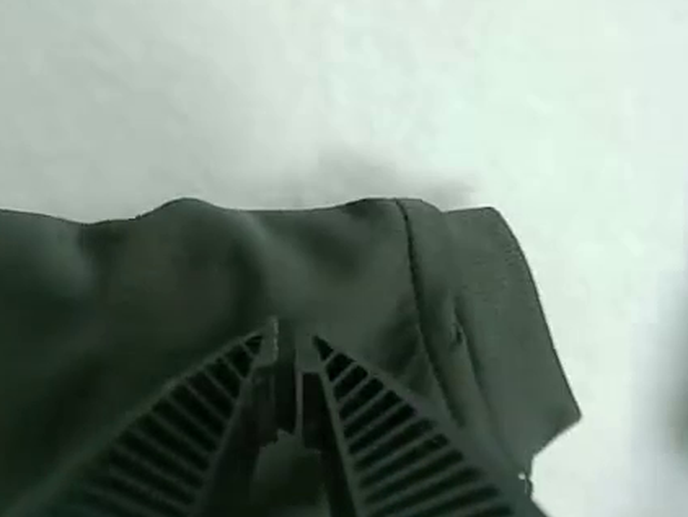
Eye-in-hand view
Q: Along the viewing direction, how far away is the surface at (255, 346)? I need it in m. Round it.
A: 0.13 metres
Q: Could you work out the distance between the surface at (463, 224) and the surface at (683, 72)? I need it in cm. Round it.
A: 6 centimetres
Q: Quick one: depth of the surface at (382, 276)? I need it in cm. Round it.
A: 15 centimetres
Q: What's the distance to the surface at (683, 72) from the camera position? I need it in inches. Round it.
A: 6 inches
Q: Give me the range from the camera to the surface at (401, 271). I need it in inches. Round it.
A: 6 inches
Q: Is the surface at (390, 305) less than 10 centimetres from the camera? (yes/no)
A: no
